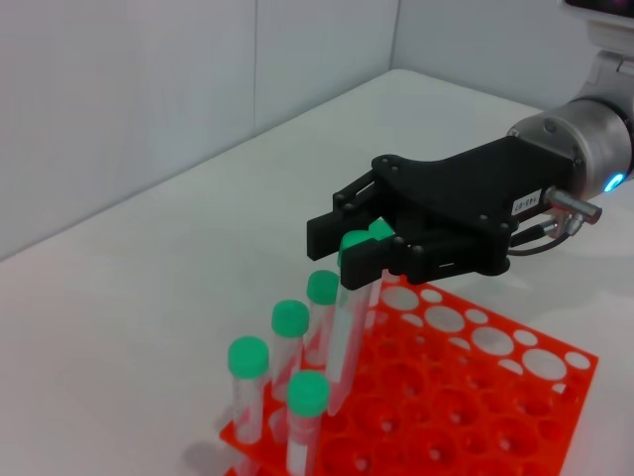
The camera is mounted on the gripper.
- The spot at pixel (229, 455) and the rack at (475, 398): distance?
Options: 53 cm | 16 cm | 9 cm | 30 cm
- 16 cm
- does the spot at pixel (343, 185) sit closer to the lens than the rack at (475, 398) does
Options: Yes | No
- No
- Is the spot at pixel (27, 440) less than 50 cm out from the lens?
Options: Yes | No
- Yes
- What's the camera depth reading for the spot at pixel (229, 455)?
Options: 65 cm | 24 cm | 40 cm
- 40 cm
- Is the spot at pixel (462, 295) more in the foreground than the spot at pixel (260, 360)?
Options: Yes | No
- No
